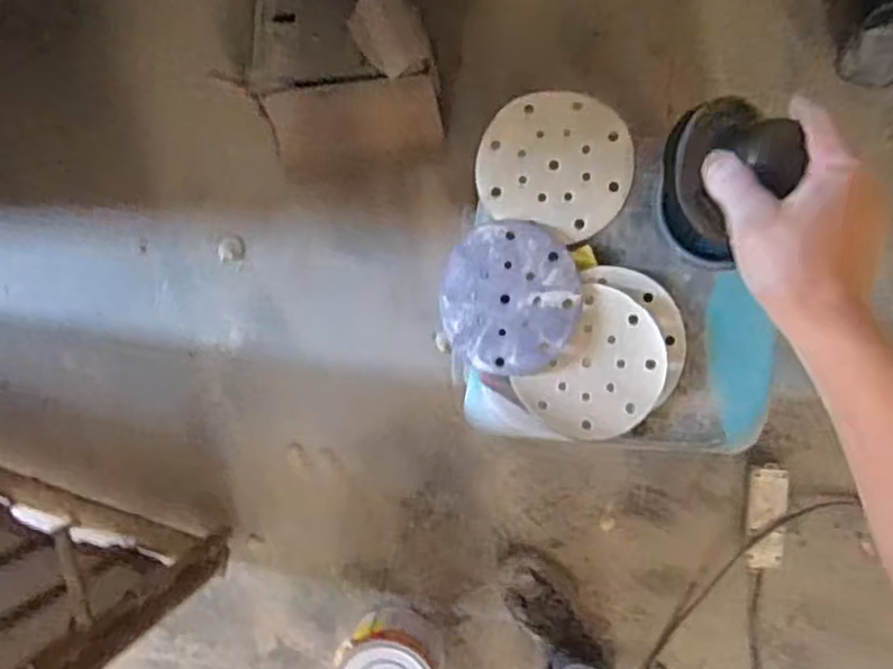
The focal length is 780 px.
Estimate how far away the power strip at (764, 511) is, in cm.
118.6
